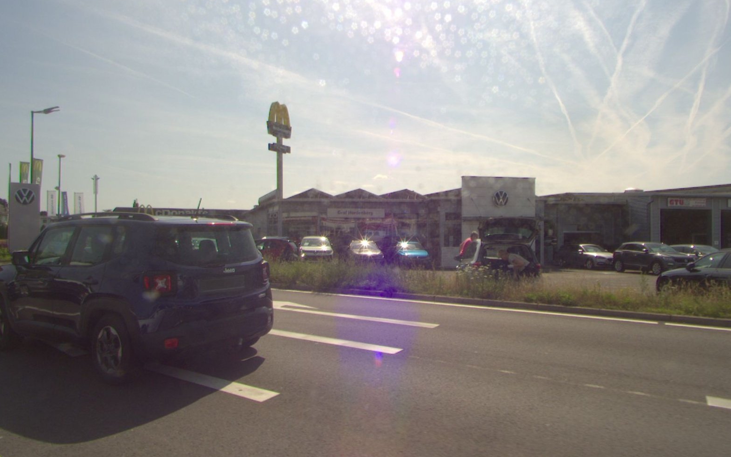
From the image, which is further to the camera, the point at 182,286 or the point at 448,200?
the point at 448,200

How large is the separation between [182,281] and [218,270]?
0.33 m

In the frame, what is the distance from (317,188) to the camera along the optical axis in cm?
2835

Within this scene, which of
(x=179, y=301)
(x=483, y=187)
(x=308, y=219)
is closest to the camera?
(x=179, y=301)

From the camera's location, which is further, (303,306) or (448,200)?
(448,200)

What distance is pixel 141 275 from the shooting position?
4.34 meters

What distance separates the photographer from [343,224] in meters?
28.8

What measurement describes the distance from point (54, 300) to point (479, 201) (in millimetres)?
23210

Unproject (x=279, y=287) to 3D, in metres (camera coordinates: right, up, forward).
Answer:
(-0.98, -0.65, 5.26)

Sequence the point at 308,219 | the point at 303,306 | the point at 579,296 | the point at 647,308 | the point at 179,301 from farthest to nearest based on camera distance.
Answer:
the point at 308,219
the point at 303,306
the point at 579,296
the point at 647,308
the point at 179,301

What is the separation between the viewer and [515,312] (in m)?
7.91

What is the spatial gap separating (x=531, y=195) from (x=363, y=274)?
18661mm

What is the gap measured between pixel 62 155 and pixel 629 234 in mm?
43690

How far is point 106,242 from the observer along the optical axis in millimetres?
5344

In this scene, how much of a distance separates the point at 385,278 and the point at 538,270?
3322mm

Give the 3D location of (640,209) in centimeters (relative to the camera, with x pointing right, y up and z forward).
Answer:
(1752, 116, 2860)

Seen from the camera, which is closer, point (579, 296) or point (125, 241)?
point (125, 241)

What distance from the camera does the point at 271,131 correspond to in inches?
1712

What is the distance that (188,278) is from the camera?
4320 millimetres

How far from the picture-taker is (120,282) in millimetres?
4448

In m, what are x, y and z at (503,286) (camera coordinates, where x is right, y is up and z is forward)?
(2.70, -1.10, 8.88)

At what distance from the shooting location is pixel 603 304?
25.4ft

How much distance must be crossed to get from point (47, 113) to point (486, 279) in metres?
29.2
